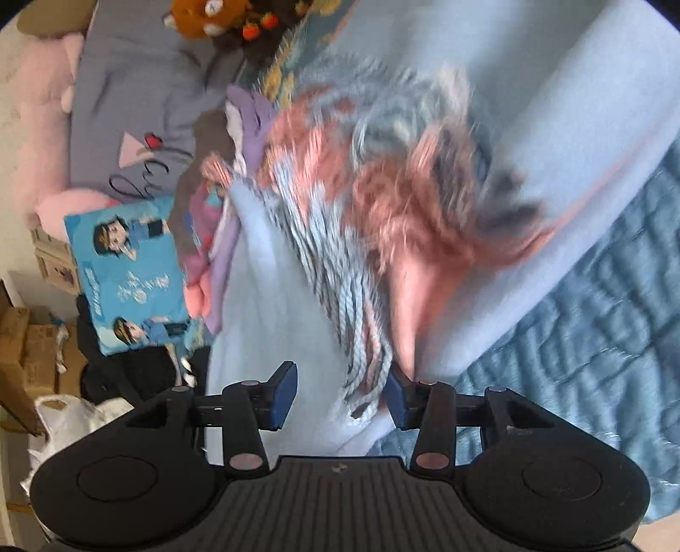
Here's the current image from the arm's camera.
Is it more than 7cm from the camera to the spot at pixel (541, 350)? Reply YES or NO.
YES
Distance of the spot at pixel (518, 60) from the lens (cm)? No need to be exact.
10cm
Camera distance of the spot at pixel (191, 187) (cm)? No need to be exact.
41cm
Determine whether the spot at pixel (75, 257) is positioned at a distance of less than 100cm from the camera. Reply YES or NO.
YES
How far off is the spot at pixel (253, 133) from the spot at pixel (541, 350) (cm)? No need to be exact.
37cm
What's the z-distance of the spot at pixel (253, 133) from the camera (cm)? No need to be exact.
34cm
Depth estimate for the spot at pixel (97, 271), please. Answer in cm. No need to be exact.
62cm
